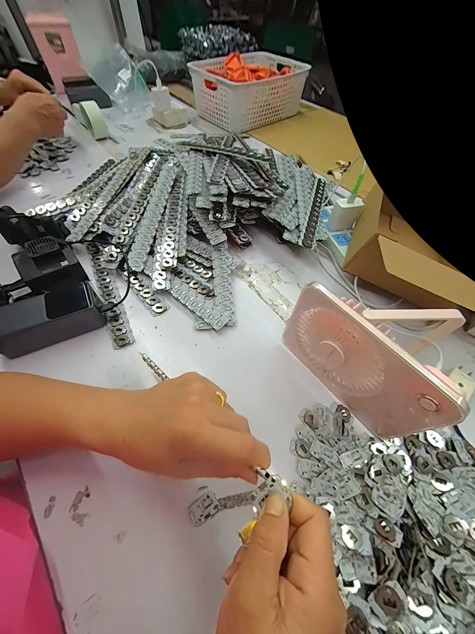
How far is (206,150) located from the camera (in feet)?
1.694

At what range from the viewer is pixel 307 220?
453mm

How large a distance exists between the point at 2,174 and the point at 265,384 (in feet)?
2.326

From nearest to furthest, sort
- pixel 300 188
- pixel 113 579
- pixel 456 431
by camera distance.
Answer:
pixel 113 579 → pixel 456 431 → pixel 300 188

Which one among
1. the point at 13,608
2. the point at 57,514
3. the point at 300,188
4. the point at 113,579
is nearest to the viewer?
the point at 13,608

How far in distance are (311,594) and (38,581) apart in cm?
21.4

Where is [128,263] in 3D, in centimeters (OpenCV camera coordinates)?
(-18.3, -9.0, 40.0)

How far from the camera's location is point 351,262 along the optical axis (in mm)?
394

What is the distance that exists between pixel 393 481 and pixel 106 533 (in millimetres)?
301

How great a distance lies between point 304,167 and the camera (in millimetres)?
568

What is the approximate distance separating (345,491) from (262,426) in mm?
107

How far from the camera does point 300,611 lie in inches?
5.30

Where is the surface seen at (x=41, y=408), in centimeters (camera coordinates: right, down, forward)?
(-17.5, 8.1, 21.2)

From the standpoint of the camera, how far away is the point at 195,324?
0.368 m

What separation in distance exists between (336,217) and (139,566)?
56.5 cm

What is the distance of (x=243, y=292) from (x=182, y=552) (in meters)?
0.328

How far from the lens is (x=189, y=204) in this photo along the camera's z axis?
469mm

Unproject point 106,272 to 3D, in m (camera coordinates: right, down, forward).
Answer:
(-0.227, -0.078, 0.411)

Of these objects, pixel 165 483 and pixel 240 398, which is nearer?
pixel 165 483

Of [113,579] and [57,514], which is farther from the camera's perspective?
[57,514]

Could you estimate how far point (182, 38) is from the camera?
0.872 metres

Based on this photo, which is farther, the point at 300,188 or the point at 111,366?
the point at 300,188

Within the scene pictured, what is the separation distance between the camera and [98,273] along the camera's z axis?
1.353ft
